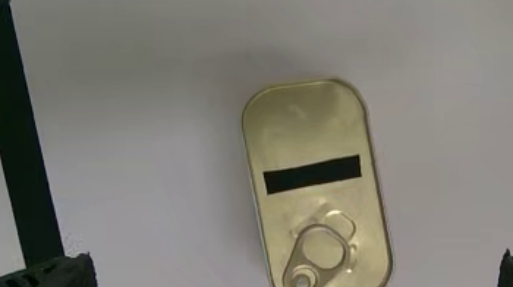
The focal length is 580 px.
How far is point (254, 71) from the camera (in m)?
0.294
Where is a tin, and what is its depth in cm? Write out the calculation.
Location: (311, 131)
Opposite edges: (256, 206), (378, 183)
Size in pixels = √((378 − 256)² + (206 − 183)²) = 124 px
Actual size ≈ 5.5 cm
Distance = focal length × actual size ÷ size in pixels = 580 × 5.5 ÷ 124 = 25.7 cm
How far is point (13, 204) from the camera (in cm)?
27.1
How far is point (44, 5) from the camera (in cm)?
27.5
